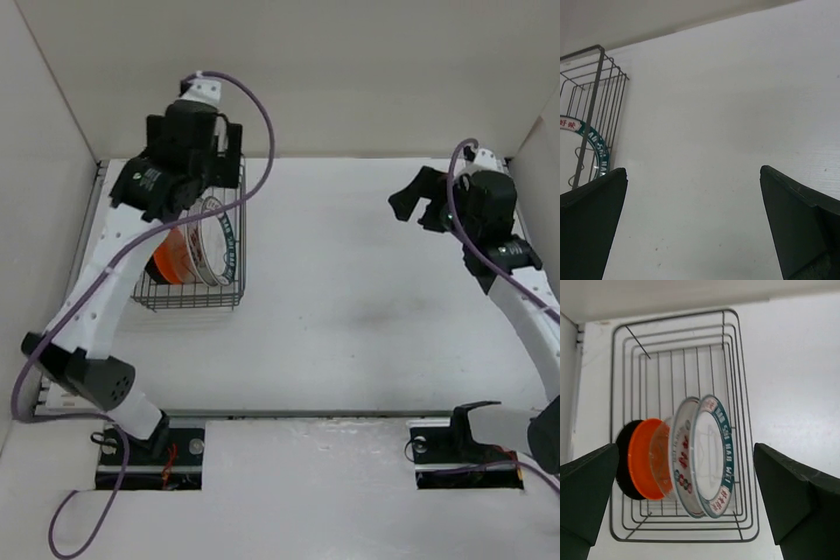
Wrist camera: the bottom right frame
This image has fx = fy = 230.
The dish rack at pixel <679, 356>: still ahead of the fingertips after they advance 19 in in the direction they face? no
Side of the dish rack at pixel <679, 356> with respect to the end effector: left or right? left
